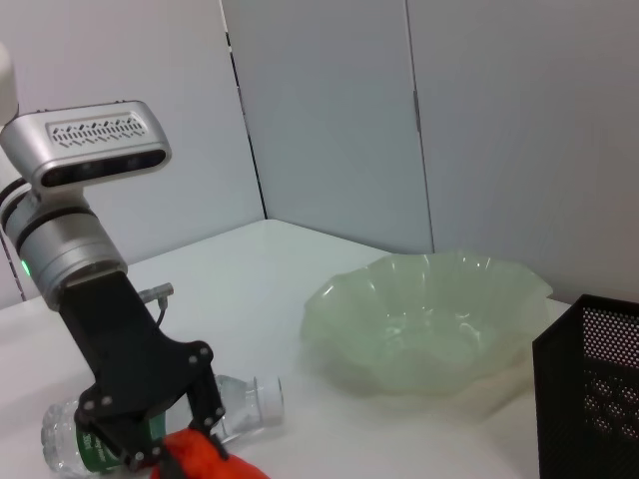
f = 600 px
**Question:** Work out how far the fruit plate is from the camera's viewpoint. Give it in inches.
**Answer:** 23.8in

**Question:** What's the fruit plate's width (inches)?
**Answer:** 8.2in

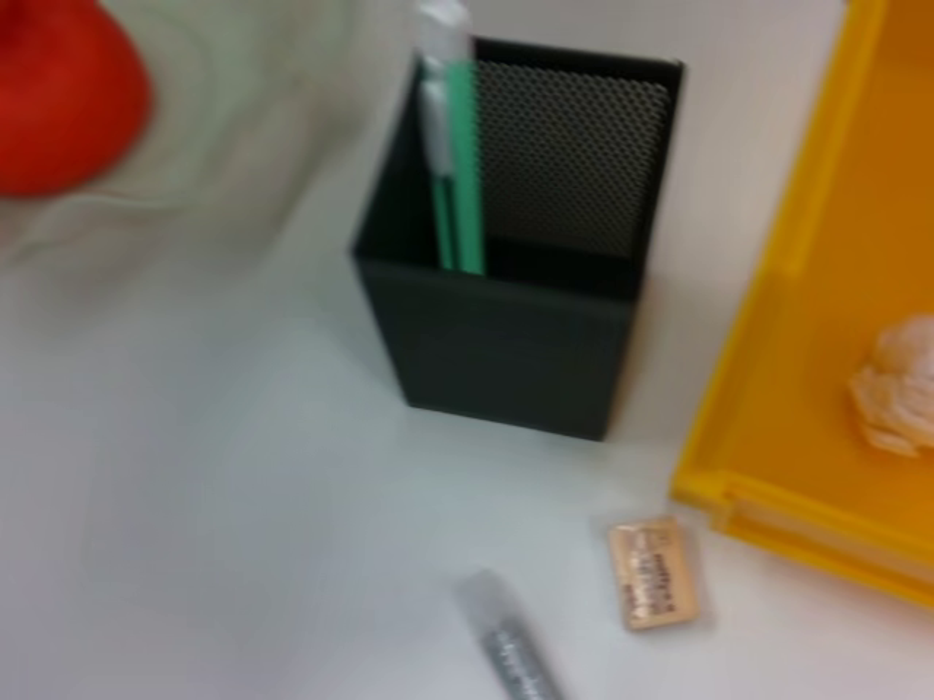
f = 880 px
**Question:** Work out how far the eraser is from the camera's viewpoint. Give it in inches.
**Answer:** 10.8in

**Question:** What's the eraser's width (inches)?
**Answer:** 0.9in

